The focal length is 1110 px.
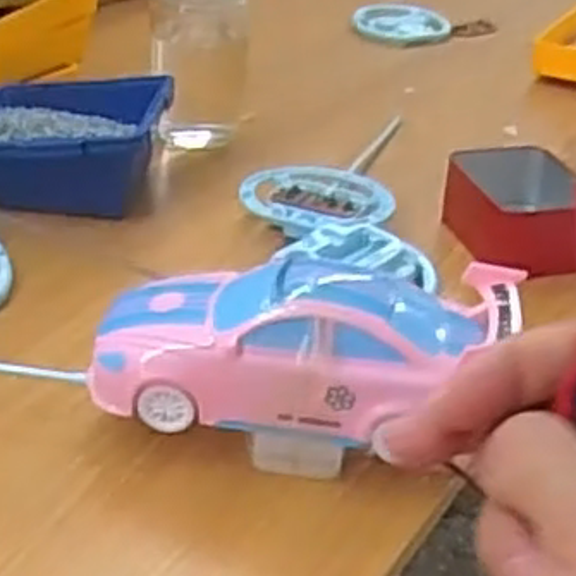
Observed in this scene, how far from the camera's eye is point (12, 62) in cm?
85.3

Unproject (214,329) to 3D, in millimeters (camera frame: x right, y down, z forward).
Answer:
(-35, 19, 529)

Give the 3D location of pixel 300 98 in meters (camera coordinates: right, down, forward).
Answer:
(0.011, -0.170, 0.990)

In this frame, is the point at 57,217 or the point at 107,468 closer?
the point at 107,468

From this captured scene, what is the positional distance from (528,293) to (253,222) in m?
0.192

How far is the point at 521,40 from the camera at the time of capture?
3.686 feet

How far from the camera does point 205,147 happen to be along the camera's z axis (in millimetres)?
900

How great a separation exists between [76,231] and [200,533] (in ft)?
0.965

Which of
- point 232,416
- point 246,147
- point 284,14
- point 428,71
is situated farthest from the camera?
point 284,14

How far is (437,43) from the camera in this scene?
1.127 m

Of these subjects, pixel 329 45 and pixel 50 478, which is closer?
pixel 50 478

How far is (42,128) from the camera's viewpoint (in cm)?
79.5

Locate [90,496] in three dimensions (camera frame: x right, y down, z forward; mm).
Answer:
(-95, 100, 543)

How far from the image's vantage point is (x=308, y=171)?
80.1cm

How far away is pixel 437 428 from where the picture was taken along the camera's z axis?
28.2 centimetres

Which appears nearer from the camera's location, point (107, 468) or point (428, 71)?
point (107, 468)

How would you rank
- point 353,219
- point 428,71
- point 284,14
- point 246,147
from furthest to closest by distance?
point 284,14
point 428,71
point 246,147
point 353,219

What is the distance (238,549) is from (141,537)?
4.5cm

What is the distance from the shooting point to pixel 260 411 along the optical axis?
0.528 meters

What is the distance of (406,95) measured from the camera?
3.299 feet

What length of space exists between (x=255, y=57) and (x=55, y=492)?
60.3 centimetres

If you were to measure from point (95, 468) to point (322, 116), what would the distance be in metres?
0.488

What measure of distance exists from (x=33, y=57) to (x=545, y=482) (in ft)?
2.336
